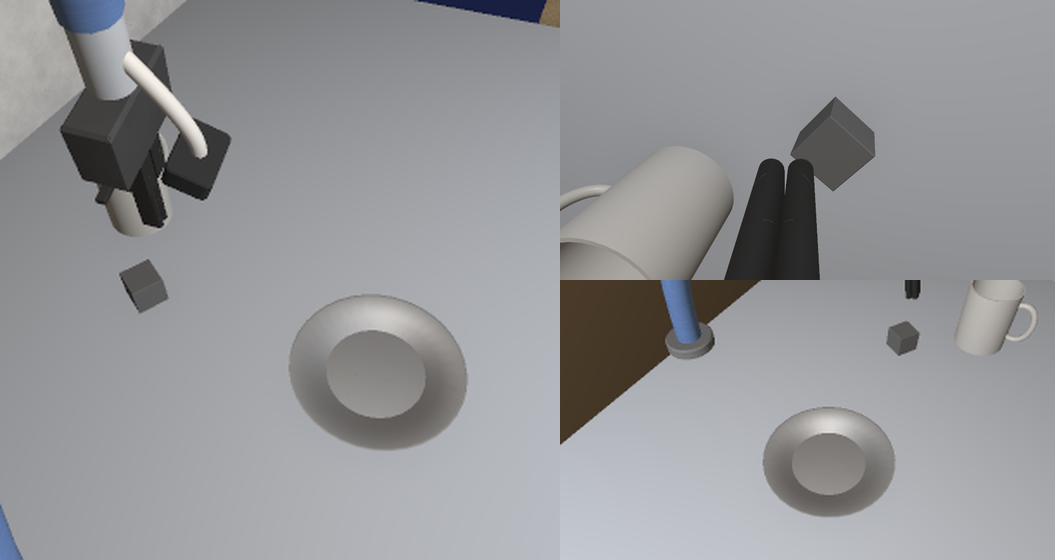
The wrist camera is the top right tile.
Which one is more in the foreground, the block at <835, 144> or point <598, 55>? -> That would be the block at <835, 144>.
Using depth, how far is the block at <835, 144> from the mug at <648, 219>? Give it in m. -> Around 0.124 m.
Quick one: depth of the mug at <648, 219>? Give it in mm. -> Close to 212 mm.
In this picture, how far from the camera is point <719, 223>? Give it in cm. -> The depth is 27.6 cm.
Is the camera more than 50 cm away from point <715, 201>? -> No.
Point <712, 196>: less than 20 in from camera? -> Yes.
